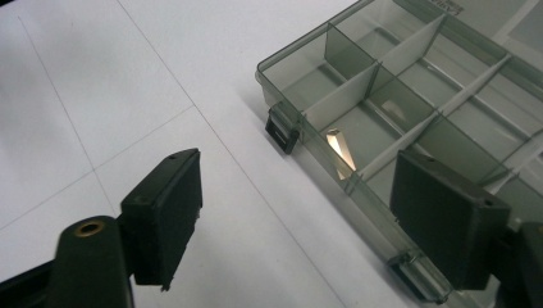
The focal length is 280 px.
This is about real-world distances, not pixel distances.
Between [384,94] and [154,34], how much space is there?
0.218 metres

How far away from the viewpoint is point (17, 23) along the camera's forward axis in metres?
0.288

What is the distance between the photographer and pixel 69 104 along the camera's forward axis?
0.792 ft

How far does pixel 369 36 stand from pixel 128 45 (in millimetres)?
221

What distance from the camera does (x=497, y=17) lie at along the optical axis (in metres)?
0.236

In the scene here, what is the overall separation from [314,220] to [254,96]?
10.8cm

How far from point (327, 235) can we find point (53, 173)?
0.213 m

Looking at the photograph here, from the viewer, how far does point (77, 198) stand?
206 mm

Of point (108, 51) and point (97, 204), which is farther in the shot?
point (108, 51)

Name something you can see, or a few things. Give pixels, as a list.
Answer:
- clear compartment box (411,122)

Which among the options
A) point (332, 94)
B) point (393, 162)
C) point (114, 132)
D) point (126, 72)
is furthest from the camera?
point (126, 72)

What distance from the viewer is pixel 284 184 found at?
0.195 meters

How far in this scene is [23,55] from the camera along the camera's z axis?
0.269 metres

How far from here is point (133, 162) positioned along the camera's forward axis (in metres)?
0.214

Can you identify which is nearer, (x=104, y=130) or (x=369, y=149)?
(x=369, y=149)

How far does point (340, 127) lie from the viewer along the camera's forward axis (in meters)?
0.208

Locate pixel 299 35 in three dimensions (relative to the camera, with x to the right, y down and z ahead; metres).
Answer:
(0.025, -0.106, 0.248)

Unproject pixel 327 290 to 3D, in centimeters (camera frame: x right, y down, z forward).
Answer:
(3.4, 8.2, 16.6)
